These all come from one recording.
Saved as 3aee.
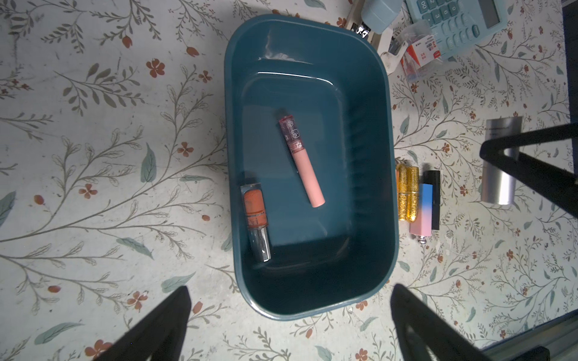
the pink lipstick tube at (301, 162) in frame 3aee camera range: 23 centimeters
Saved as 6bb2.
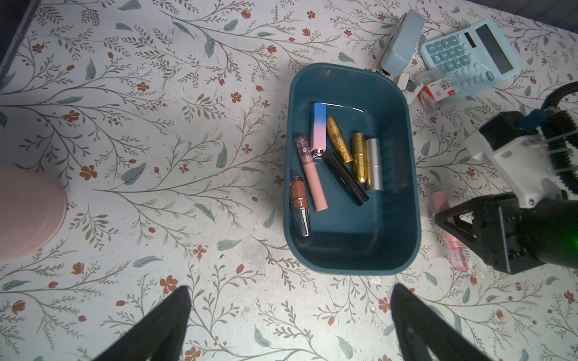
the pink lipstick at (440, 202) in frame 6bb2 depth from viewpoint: 31 centimeters
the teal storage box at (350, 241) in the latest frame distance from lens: 29 centimeters
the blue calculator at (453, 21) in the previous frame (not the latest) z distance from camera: 31 centimeters
